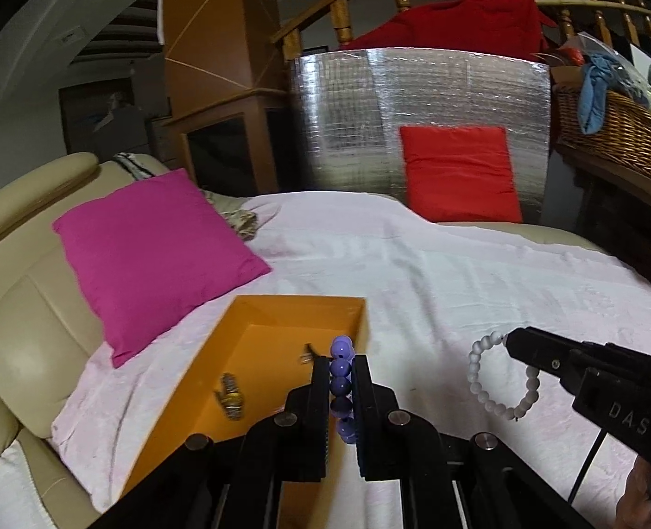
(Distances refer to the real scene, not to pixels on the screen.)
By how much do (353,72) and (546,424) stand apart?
3.729ft

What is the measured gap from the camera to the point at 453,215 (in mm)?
816

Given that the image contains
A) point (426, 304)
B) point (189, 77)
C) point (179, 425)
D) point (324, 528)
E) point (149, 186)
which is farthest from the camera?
point (189, 77)

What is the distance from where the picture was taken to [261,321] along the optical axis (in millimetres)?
435

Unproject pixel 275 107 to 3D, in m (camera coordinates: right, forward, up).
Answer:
(-0.189, 0.947, 0.596)

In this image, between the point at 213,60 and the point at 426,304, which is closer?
the point at 426,304

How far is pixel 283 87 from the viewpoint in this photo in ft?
3.27

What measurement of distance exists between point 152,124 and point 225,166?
403.5 centimetres

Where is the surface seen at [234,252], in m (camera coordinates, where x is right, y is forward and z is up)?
(-0.195, 0.587, 0.027)

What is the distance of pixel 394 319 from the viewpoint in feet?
1.36

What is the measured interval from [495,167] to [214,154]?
1.01 m

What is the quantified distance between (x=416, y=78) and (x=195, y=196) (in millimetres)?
849

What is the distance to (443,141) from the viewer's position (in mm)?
880

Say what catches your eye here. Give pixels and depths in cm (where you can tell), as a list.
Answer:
- orange box [289,306]: 40.2 cm
- purple bracelet [342,387]
- pink cushion [150,255]: 47.4 cm
- cream leather sofa [21,334]

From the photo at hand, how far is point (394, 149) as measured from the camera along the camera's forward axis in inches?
40.09

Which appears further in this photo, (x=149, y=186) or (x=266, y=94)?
(x=266, y=94)

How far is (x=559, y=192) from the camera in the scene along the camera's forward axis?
2.860 ft

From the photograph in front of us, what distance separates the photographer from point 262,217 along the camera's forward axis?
2.389 feet
